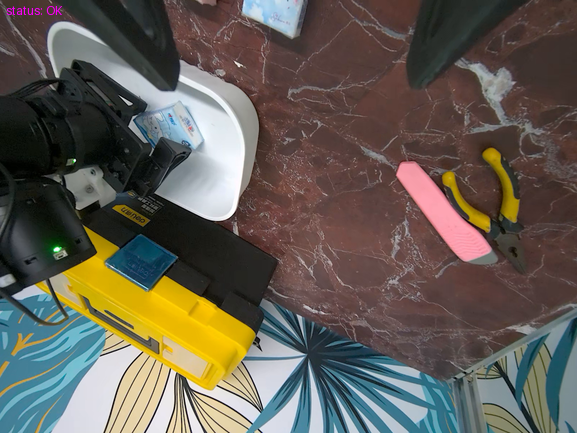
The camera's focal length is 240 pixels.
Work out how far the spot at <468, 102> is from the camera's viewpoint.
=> 21.8 cm
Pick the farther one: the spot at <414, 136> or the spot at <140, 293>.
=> The spot at <140, 293>
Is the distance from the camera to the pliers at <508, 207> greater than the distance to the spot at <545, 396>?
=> No
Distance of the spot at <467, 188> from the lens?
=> 25.8 cm
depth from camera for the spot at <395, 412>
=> 44.7 cm
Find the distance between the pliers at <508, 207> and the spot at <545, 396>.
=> 32.6 cm
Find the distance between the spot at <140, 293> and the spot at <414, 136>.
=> 36.7 cm
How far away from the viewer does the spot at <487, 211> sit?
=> 26.4 cm
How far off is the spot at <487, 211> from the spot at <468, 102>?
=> 11.8 cm
